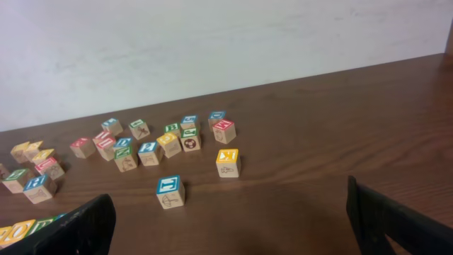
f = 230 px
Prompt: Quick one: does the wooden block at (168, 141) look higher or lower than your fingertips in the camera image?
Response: Higher.

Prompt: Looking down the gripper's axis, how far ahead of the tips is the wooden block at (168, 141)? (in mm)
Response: 284 mm.

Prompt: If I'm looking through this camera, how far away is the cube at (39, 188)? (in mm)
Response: 362 mm.

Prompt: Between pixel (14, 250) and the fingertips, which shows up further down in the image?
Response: Pixel (14, 250).

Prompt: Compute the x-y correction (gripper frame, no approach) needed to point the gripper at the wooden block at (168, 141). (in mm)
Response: 99 mm to the left and 120 mm down.

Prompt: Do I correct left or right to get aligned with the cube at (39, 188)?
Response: Left.

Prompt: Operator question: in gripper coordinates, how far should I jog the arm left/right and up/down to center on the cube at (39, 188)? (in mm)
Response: 295 mm to the left and 169 mm down.

